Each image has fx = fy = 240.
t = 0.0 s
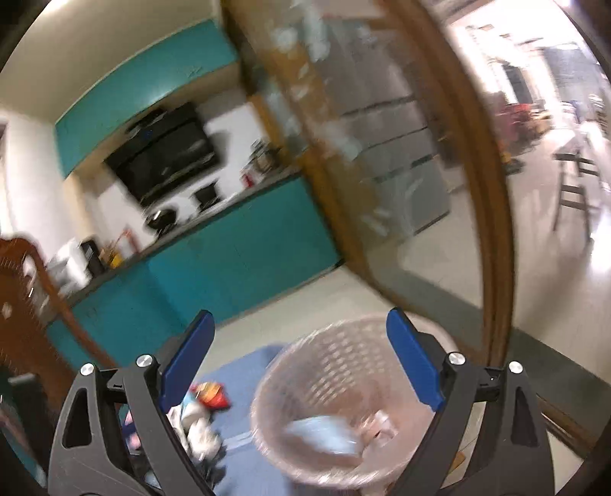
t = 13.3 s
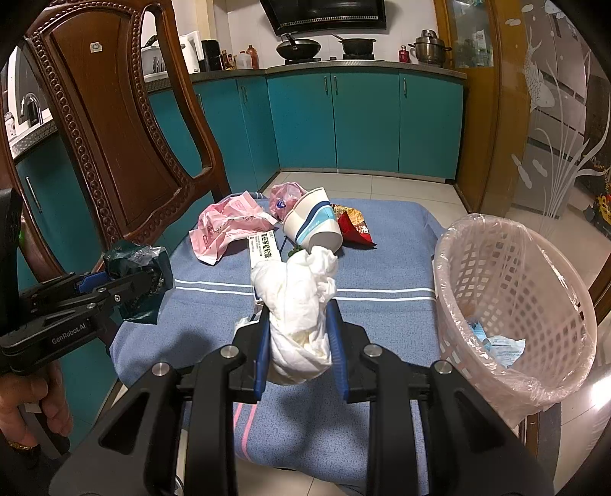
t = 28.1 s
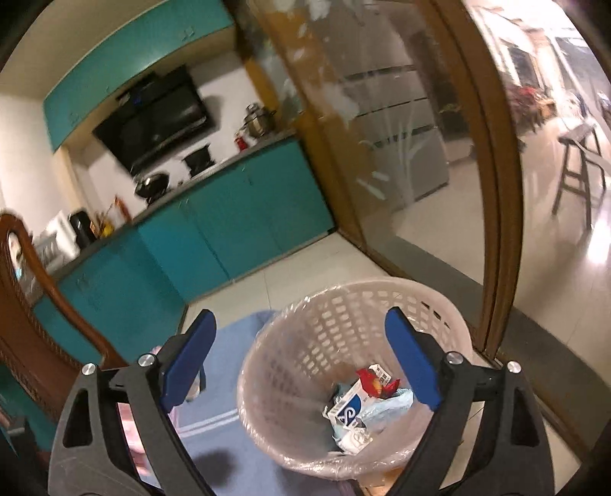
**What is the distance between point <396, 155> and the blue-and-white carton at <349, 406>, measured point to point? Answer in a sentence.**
The actual distance between point <396, 155> and the blue-and-white carton at <349, 406> is close to 0.61 meters.

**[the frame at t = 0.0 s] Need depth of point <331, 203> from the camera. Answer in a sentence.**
The distance from the camera to point <331, 203> is 1.31 meters.

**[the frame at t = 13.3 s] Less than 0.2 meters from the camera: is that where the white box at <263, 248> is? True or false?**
False.

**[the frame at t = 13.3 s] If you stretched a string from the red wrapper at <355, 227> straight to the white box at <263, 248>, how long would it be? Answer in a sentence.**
A string stretched from the red wrapper at <355, 227> to the white box at <263, 248> would measure 0.14 meters.

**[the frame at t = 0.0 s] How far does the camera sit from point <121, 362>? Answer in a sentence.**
The scene depth at point <121, 362> is 0.75 meters.

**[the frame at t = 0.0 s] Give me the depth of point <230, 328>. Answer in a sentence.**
The camera sees point <230, 328> at a depth of 1.56 meters.

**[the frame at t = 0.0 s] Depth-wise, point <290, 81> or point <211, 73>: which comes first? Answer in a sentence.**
Between point <290, 81> and point <211, 73>, the one more in the foreground is point <290, 81>.

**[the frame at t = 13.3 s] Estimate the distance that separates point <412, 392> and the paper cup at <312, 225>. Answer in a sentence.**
The real-world distance between point <412, 392> and the paper cup at <312, 225> is approximately 0.27 meters.

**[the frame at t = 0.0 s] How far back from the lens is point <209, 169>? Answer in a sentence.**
Point <209, 169> has a depth from the camera of 1.83 meters.

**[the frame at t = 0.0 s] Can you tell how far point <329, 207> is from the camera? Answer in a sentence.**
Measured from the camera, point <329, 207> is 1.39 meters away.

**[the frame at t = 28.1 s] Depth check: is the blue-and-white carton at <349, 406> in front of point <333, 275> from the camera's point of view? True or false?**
True.

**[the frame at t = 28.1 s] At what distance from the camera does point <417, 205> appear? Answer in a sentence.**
The camera is separated from point <417, 205> by 0.60 meters.

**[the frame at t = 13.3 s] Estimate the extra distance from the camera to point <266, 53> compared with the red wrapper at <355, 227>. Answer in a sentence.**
The depth offset of point <266, 53> relative to the red wrapper at <355, 227> is 1.11 meters.

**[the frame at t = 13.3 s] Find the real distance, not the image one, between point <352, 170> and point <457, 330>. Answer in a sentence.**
distance from point <352, 170> to point <457, 330> is roughly 1.50 meters

